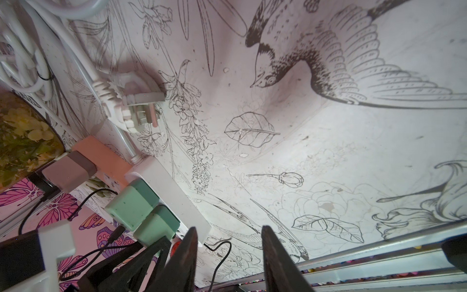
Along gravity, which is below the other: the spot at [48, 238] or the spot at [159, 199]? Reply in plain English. It's the spot at [159, 199].
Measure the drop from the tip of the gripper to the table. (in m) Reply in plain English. I'd estimate 0.077 m.
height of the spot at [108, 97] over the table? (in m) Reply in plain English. It's 0.027 m up.
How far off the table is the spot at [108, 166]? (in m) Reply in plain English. Its height is 0.023 m.
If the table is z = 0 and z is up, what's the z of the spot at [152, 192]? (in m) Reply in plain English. It's 0.036 m up.
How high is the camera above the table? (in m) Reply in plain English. The camera is at 0.118 m.
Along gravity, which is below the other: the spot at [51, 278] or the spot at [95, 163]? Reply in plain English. The spot at [95, 163] is lower.
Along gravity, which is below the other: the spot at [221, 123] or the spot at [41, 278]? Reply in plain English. It's the spot at [221, 123].
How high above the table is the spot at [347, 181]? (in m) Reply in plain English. It's 0.000 m up.
